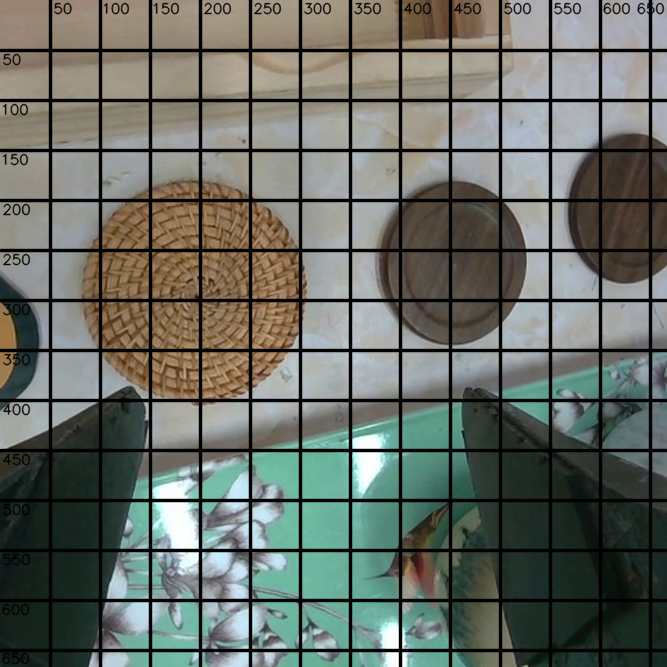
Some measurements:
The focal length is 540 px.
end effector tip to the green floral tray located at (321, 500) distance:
0.163 metres.
